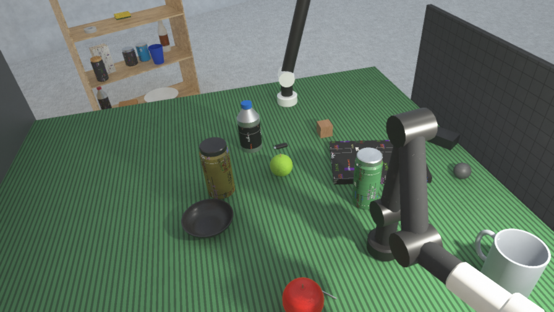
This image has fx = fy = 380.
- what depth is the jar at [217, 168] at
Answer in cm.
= 92.0
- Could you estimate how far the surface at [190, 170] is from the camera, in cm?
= 109.1
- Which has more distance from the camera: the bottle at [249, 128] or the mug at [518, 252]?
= bottle
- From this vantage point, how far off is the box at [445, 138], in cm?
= 108.7
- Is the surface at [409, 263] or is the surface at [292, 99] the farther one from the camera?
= surface at [292, 99]
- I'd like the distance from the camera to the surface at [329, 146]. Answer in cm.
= 114.2
